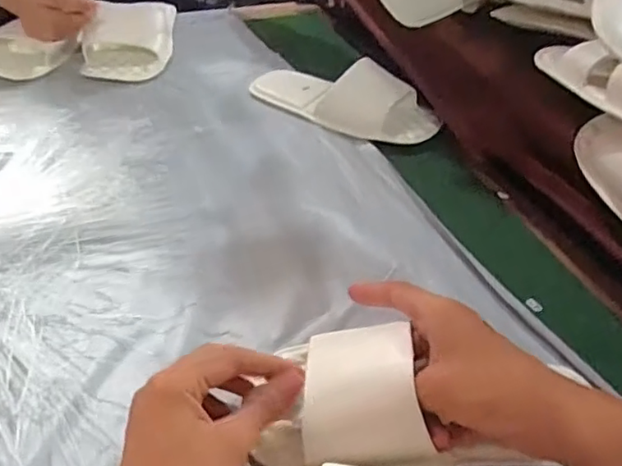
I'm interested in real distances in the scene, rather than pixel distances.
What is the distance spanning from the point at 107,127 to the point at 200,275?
22.5 centimetres

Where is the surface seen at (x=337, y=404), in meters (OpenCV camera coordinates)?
(0.016, 0.105, 0.369)

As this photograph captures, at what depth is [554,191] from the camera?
1.700 feet

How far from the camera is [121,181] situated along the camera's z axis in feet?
1.835

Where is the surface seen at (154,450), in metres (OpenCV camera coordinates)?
(-0.080, 0.112, 0.310)

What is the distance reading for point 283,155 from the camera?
62.6cm

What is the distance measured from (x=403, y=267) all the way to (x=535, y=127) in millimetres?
179

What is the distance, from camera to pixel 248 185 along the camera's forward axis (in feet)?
1.909

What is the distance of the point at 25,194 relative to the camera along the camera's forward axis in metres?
0.536

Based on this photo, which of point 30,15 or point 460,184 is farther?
point 30,15

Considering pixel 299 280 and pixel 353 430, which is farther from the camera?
pixel 299 280

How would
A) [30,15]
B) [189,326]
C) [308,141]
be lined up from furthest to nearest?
[30,15] → [308,141] → [189,326]

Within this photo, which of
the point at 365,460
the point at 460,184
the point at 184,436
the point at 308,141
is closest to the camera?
the point at 184,436

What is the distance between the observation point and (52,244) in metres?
0.497

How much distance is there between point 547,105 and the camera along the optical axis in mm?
541

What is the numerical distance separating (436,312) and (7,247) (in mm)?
345

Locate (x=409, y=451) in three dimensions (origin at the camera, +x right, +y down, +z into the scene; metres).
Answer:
(0.059, 0.130, 0.360)

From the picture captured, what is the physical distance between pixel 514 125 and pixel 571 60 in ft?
0.329

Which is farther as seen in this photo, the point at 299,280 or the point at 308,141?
the point at 308,141

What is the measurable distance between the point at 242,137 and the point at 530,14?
30.7cm

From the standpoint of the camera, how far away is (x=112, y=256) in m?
0.503

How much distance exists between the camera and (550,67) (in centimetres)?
48.4

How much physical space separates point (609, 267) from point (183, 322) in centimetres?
35.5
